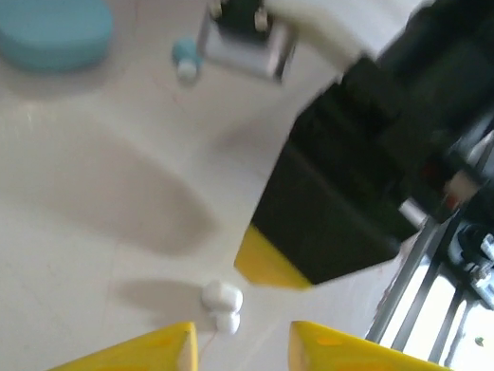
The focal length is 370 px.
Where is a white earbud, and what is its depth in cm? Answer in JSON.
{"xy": [223, 306], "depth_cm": 19.9}
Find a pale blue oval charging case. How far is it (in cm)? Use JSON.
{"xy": [51, 27], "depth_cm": 18.6}
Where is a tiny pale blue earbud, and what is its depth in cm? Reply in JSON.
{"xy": [185, 58], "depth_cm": 24.0}
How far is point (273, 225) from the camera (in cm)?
14.6
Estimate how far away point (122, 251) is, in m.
0.187
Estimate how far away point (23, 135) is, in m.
0.185
